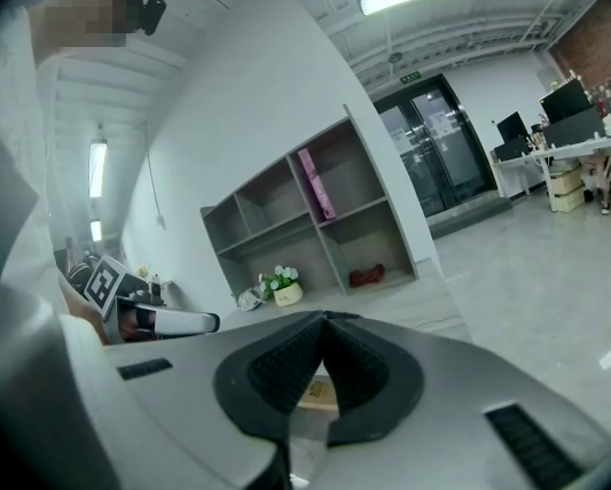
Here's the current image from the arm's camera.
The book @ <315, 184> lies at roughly 513 mm from the camera.
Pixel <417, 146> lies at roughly 2420 mm from the camera.
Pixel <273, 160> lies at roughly 743 mm from the camera.
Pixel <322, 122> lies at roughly 595 mm from the camera.
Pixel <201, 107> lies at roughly 885 mm from the camera.
